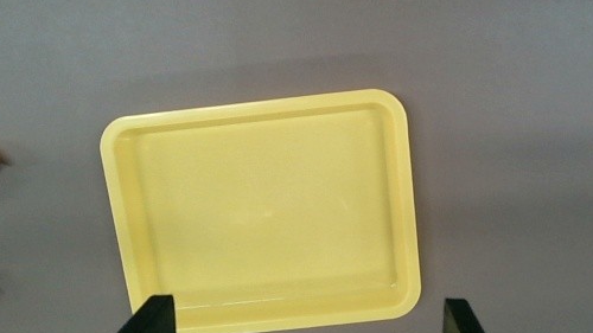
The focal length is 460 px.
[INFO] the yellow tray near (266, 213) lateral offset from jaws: 7.7 centimeters to the left
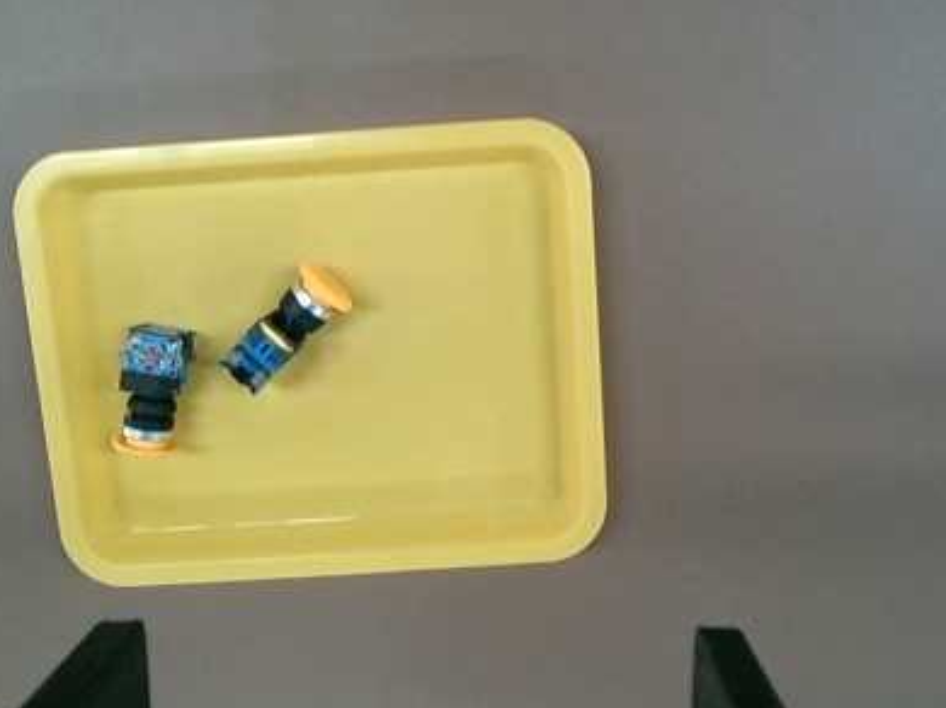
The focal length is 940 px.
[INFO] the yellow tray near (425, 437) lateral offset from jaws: 2.8 centimeters to the left
